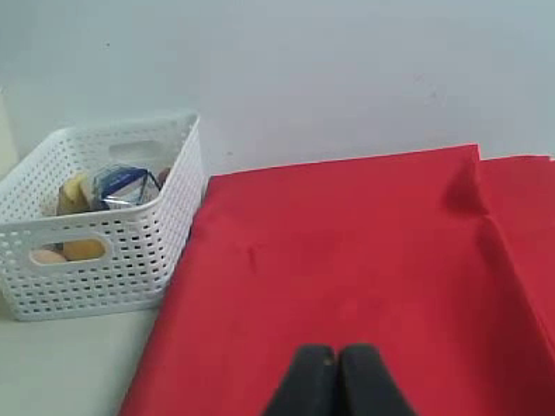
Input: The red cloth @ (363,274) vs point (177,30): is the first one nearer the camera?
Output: Yes
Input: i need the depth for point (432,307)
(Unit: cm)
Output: Around 46.6cm
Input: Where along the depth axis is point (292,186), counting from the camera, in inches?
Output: Around 25.0in
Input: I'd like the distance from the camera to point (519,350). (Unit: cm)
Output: Around 40.6cm
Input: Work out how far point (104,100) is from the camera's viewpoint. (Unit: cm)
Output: Around 68.8cm
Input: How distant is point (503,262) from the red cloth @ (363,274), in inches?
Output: Around 4.0in
